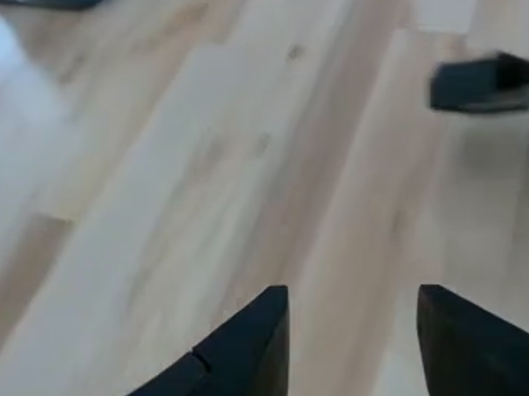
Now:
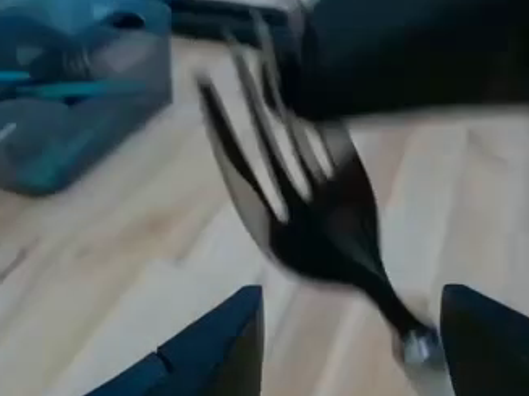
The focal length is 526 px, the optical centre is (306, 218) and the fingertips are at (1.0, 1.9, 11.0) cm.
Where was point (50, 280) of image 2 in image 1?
[110, 73]
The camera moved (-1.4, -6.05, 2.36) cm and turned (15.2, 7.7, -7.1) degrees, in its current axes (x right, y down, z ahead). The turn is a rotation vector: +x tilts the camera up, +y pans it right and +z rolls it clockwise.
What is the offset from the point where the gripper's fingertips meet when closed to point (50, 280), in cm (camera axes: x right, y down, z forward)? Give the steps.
Match in image 1: (110, 73)
Lens distortion: small
Without the rotation = (110, 73) rotated by (-15.2, -7.7, 7.1) degrees = (47, 184)
Disparity in y = 184 - 280 = -96 px
Pixels from centre = 184 - 218 = -34 px
Depth = (focal length * move down - pixels from centre * move ahead) / disparity = (526 * (-6.05) - (-34) * 2.36) / (-96) = (-3182.3 - (-80.24)) / (-96) = -3102.06 / (-96) = 32.3 cm
Right of the camera = (x - centre x) * depth / focal length = (50 - 306) * 32.3 / 526 = -15.7 cm
Down from the camera = (y - centre y) * depth / focal length = (280 - 218) * 32.3 / 526 = 3.8 cm
From the fingertips = (right, down, depth) - fingertips = (-15.7, 3.8, 32.3) - (1.0, 1.9, 11.0) = (-16.7, 1.9, 21.3) cm
If I closed now, would that point be between the fingertips? no
